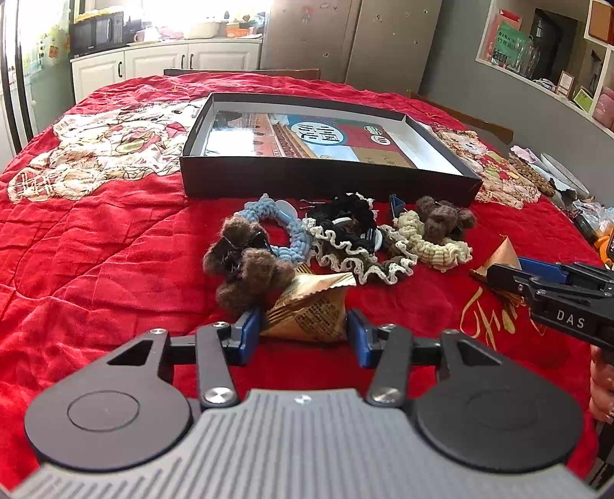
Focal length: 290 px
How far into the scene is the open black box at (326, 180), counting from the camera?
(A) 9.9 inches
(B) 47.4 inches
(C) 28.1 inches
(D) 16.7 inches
A
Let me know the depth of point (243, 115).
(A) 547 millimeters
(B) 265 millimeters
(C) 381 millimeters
C
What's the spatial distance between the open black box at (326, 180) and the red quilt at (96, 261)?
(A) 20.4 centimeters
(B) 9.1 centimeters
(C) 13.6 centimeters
A
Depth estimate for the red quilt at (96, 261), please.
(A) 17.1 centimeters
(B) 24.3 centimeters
A
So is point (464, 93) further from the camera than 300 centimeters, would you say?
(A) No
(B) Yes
A
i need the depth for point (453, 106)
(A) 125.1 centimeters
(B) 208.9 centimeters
A
